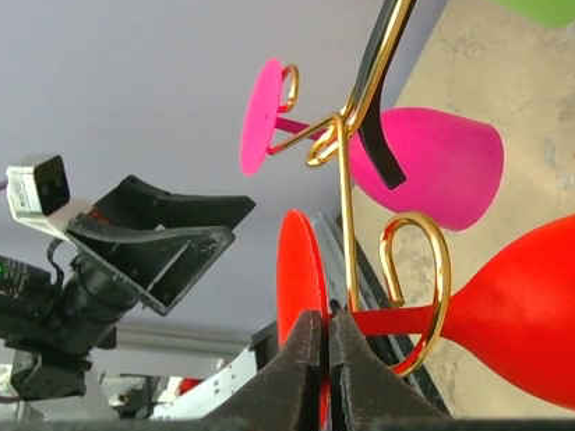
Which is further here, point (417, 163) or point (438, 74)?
point (438, 74)

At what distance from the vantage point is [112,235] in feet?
1.365

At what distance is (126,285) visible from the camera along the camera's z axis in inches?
16.81

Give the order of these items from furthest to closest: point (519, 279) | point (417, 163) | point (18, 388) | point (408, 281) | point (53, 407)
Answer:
point (408, 281) > point (53, 407) > point (18, 388) > point (417, 163) > point (519, 279)

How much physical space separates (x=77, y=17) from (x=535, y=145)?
523 mm

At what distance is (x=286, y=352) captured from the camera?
108mm

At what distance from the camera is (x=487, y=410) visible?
0.489 meters

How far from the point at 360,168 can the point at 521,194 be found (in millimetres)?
219

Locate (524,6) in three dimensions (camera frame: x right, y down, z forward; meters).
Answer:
(0.149, -0.131, 0.342)

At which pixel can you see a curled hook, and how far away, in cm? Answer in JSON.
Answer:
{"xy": [412, 282], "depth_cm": 63.9}

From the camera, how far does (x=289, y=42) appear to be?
2.388ft

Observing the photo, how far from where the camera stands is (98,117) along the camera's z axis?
73.2cm

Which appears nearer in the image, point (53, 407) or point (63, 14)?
point (53, 407)

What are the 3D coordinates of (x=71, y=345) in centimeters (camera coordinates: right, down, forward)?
(-19.3, 11.7, 49.9)

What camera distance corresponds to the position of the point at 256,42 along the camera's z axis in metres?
0.719

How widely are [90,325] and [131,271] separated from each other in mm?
96

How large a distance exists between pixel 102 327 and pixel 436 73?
0.483 m

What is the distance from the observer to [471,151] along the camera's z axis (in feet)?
1.199
